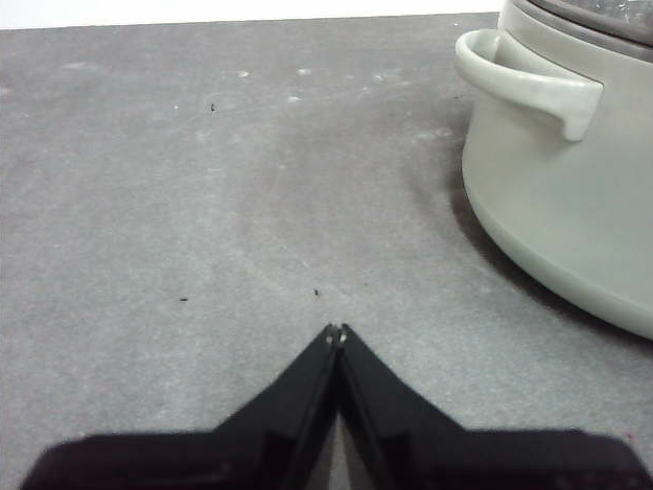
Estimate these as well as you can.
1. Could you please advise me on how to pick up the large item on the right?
Please hold it by its side handles with a firm grip, and keep it level as you lift.
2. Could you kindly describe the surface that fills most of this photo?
It is a flat, grey surface with a few small dark specks and pale marks on it.
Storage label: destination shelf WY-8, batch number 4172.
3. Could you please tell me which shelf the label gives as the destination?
The label gives the destination shelf as WY-8.
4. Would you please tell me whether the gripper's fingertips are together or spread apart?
Together at the tips
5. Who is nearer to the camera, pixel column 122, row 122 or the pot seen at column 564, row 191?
the pot seen at column 564, row 191
